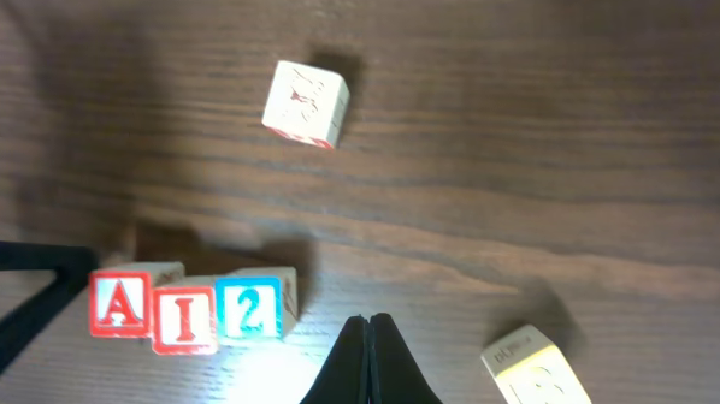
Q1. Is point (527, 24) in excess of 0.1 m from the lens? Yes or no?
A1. yes

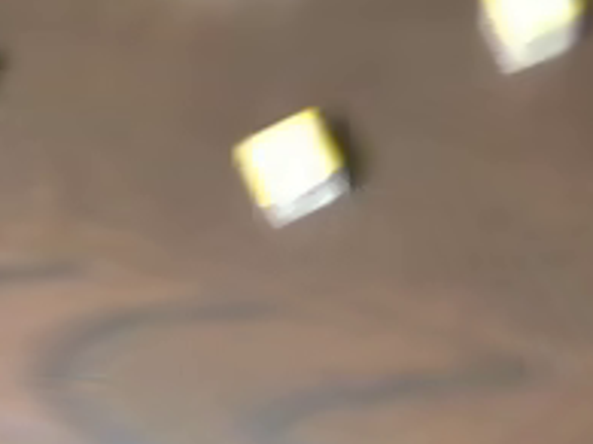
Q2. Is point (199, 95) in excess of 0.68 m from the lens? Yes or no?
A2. no

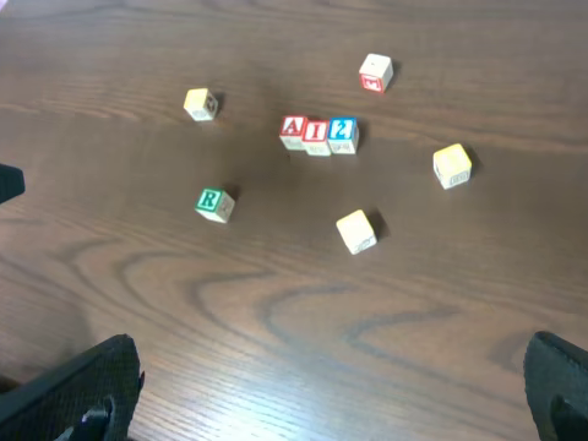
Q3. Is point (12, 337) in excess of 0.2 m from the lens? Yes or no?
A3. yes

